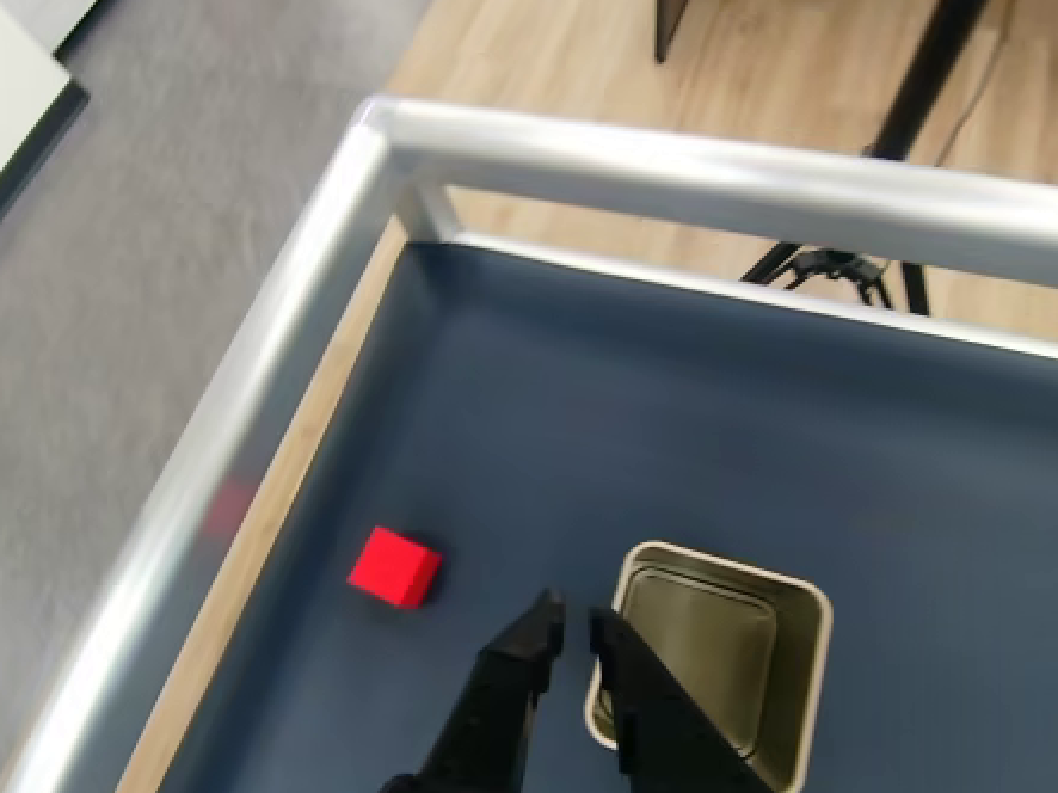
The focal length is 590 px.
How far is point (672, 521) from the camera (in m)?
0.291
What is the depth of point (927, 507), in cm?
27.8
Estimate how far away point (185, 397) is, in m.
1.191
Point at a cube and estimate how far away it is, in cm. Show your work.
Location: (395, 567)
Edges: (361, 551), (431, 587)
Size in pixels = sqrt((431 - 361)**2 + (587 - 551)**2) = 79 px
Physical size ~ 3.7 cm
Distance from the camera = focal length * physical size / size in pixels = 590 * 3.7 / 79 = 27.6 cm
